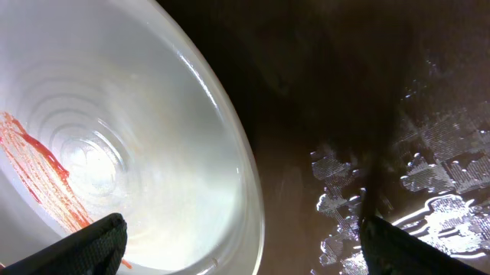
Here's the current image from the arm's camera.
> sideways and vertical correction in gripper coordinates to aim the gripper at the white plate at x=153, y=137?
left by 4.1 cm, then up by 2.3 cm
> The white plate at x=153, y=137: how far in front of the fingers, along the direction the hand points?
3.1 cm
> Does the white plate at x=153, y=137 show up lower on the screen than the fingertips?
no
